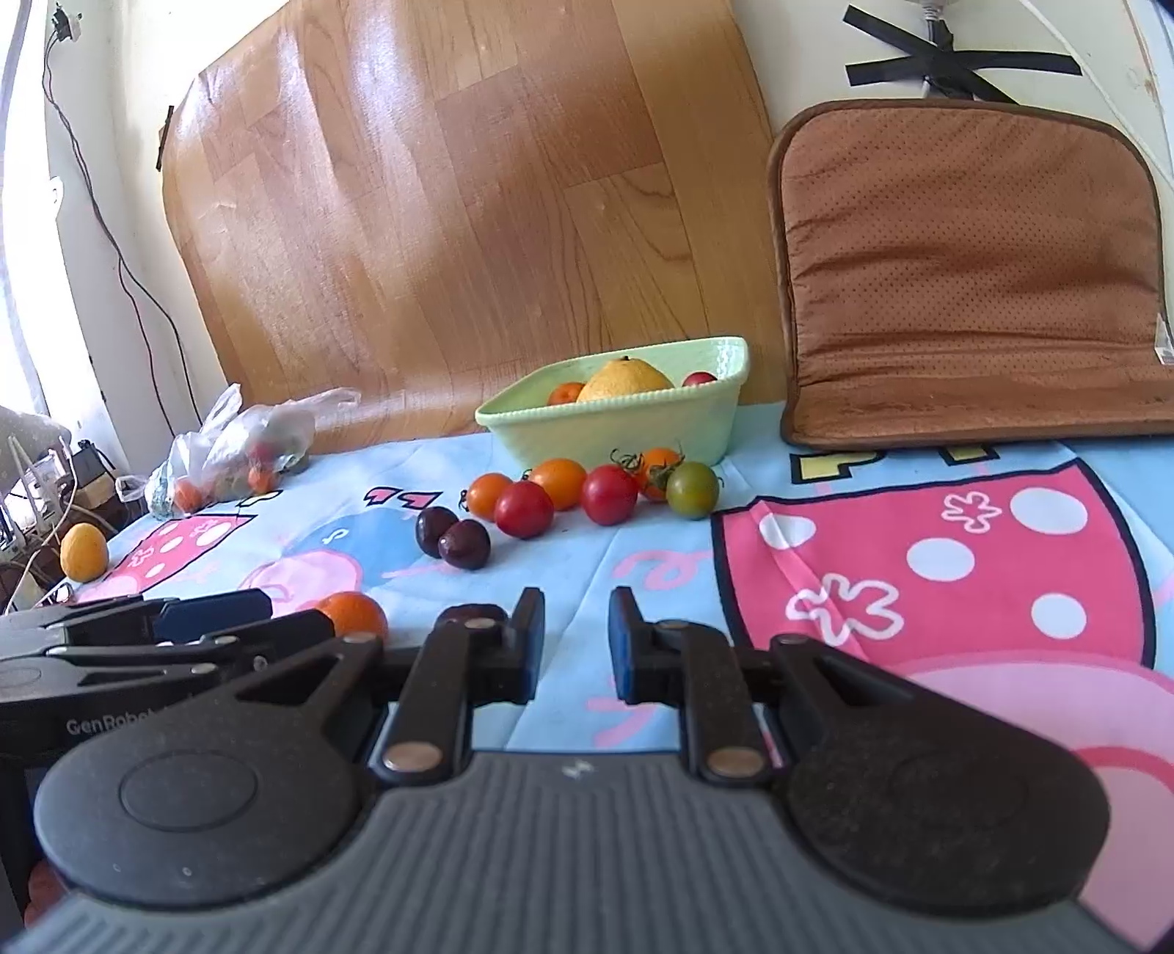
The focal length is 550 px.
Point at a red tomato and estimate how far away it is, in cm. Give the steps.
Location: (523, 511)
Edges: (503, 490), (544, 531)
Apparent span = √((544 - 503)² + (531 - 490)²) = 58 px
True span ≈ 3.0 cm
Depth = focal length · true span / apparent span = 550 · 3.0 / 58 = 28.4 cm
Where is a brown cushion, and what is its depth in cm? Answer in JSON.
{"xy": [972, 256], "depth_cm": 30.7}
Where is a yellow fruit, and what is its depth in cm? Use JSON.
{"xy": [625, 376], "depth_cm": 31.6}
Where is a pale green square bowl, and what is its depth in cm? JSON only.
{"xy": [690, 419], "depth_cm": 29.3}
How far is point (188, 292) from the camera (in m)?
0.637
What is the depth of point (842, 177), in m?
0.326
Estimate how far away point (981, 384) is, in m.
0.293
